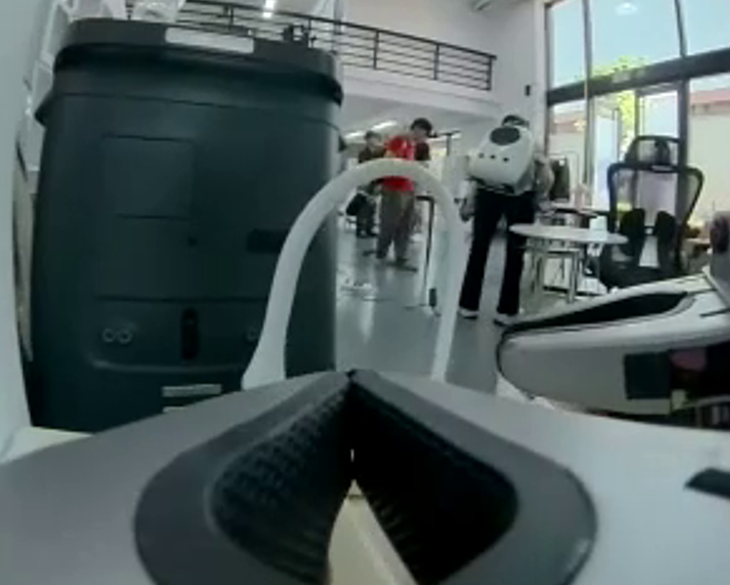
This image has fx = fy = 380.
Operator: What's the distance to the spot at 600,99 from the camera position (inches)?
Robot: It's 174.7 inches away.
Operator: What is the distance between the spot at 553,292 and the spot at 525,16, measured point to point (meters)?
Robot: 4.881 meters
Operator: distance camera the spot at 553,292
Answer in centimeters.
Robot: I'd say 318.9 centimeters.
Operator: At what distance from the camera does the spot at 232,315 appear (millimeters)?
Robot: It's 612 millimeters away.
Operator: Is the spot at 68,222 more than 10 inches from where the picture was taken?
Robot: yes
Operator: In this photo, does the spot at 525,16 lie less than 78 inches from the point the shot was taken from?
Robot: no
